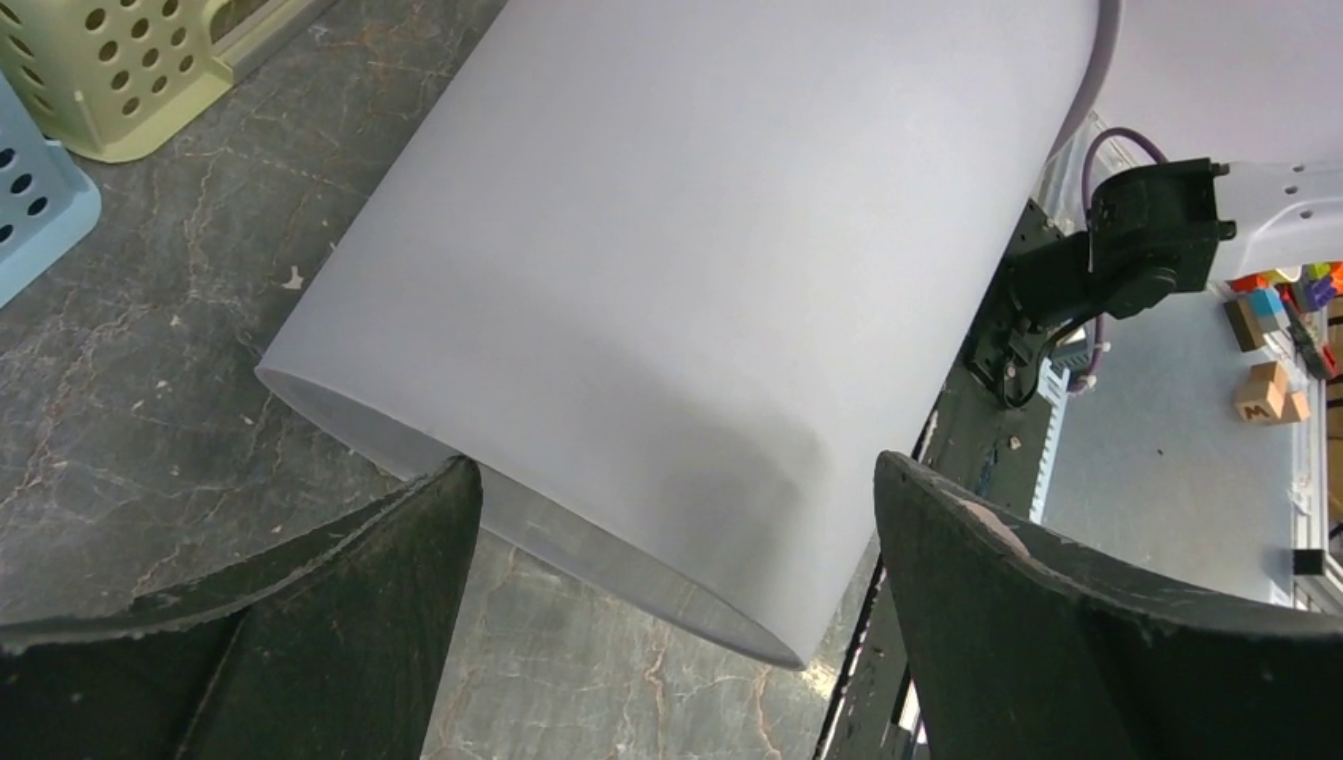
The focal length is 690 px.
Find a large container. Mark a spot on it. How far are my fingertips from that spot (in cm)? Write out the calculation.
Where the fingertips would meet: pixel (673, 467), depth ~ 14.9 cm
Large container: pixel (640, 300), depth ~ 14.6 cm
Forward = object depth - fingertip depth = 14.6 - 14.9 = -0.3 cm
Right of the fingertips ~ -0.7 cm
Down from the fingertips ~ -3.6 cm
Distance = sqrt(forward**2 + right**2 + down**2) = sqrt((-0.3)**2 + (-0.7)**2 + (-3.6)**2) = 3.7 cm
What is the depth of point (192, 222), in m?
0.28
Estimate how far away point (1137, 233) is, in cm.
44.1
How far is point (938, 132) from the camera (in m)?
0.18
